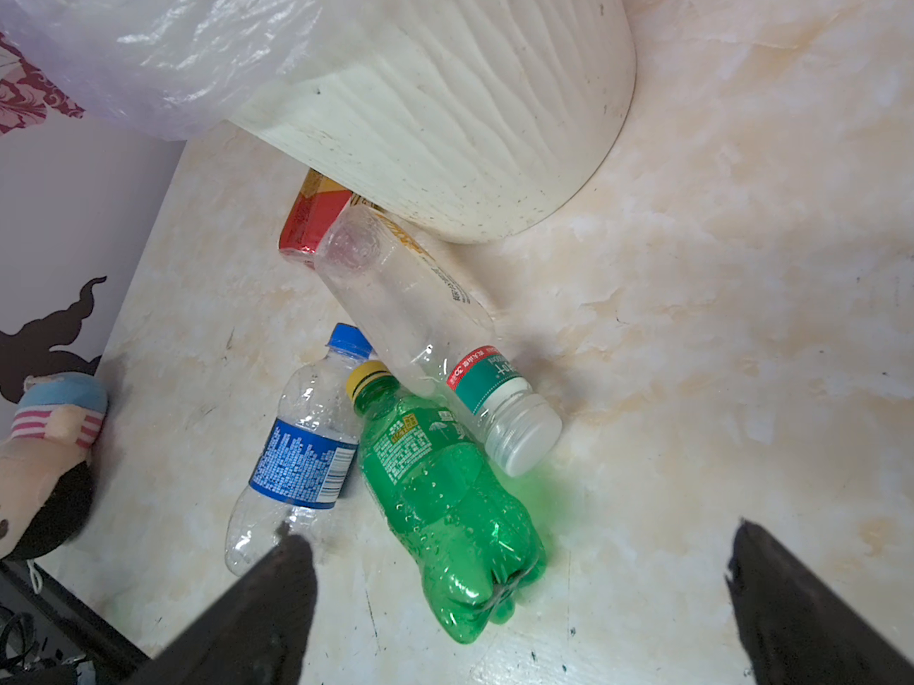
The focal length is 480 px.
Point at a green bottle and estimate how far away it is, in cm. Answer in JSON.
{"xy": [458, 523], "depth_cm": 23.7}
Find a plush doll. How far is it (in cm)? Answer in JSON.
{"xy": [20, 508], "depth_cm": 45.0}
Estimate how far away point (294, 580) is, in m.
0.091
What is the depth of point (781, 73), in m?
0.283
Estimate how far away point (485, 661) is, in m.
0.259
